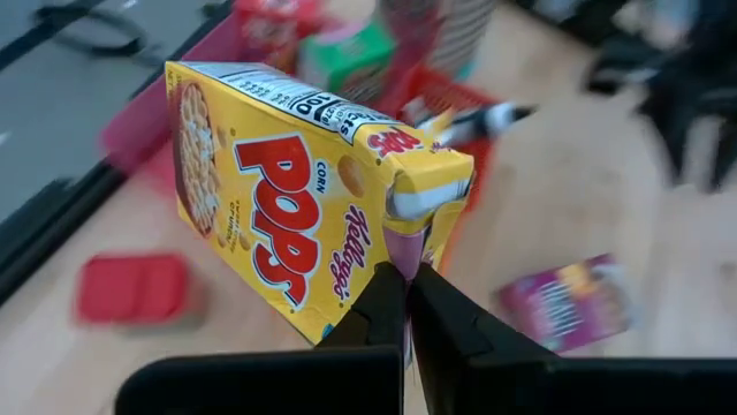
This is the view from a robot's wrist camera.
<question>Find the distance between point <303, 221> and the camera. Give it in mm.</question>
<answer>123 millimetres</answer>
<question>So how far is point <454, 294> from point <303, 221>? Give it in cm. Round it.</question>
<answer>6 centimetres</answer>
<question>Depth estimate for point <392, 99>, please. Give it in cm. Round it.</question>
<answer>38 centimetres</answer>
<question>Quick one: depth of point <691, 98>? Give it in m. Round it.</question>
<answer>0.27 metres</answer>
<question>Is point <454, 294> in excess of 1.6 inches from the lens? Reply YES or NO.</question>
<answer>YES</answer>
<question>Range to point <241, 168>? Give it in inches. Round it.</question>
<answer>5 inches</answer>
